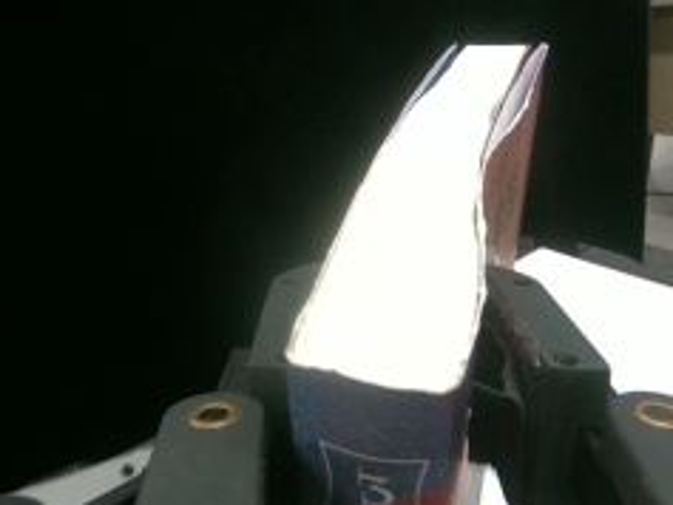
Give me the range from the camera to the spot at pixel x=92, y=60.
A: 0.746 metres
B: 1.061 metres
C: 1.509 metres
B
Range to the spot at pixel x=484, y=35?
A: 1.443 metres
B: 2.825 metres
A
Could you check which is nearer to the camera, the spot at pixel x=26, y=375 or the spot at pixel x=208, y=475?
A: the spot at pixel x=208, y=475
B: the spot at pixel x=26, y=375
A
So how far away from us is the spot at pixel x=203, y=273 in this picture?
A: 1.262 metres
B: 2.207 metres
A
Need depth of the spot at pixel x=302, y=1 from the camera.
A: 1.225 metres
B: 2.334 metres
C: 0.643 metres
A
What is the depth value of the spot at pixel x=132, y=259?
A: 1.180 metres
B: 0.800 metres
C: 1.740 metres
A
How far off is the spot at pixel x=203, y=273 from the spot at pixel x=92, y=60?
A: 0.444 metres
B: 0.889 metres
A
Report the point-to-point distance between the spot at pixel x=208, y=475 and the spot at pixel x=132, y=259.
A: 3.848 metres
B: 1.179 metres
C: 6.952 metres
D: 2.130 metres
B
